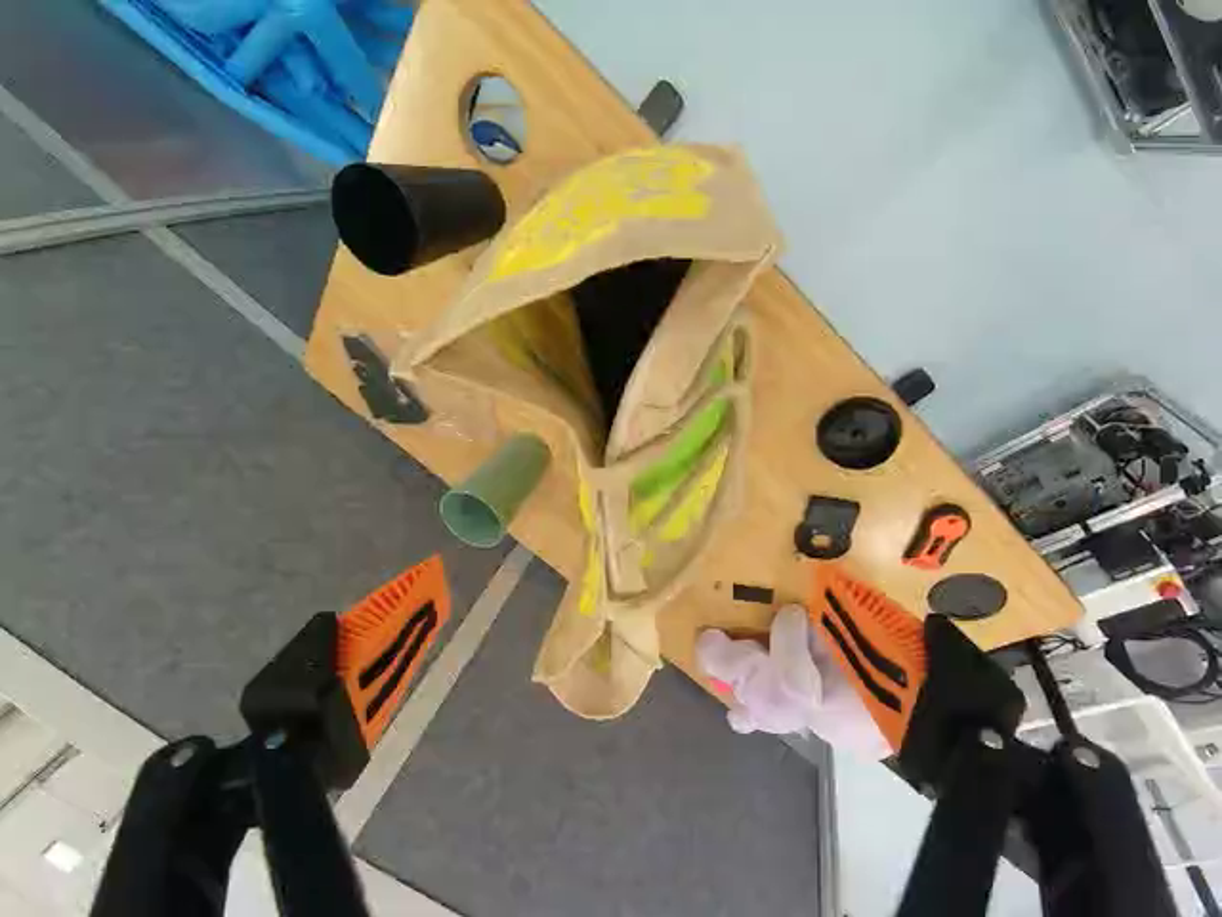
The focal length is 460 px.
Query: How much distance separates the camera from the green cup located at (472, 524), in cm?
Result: roughly 62.1 centimeters
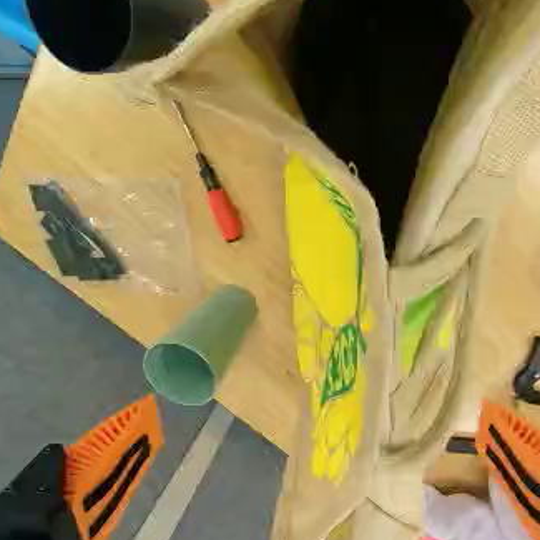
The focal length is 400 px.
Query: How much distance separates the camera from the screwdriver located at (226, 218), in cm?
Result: roughly 50.6 centimeters
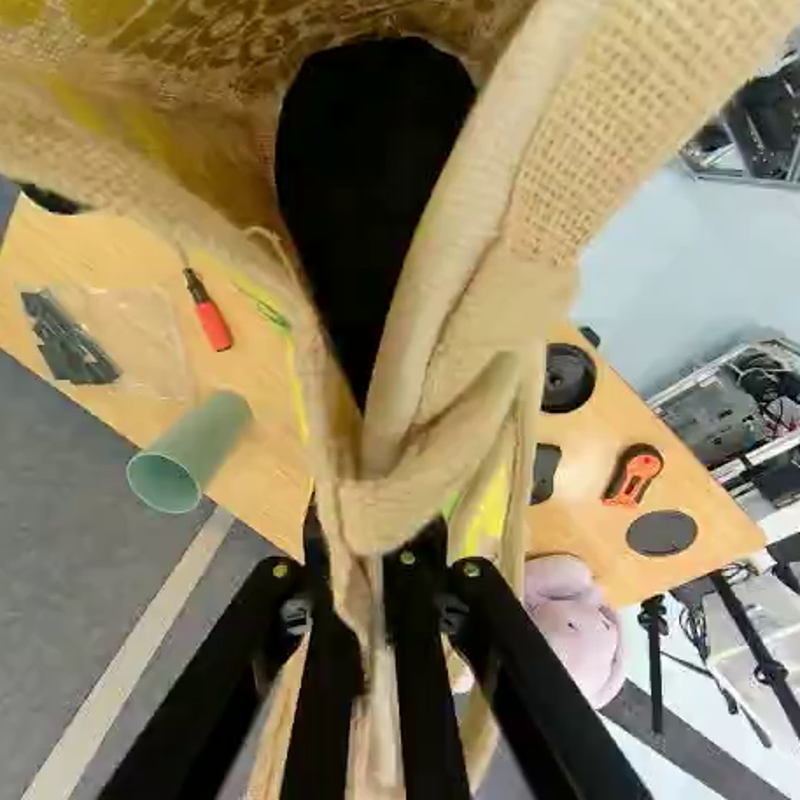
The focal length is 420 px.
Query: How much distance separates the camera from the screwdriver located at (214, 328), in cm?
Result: roughly 54.9 centimeters
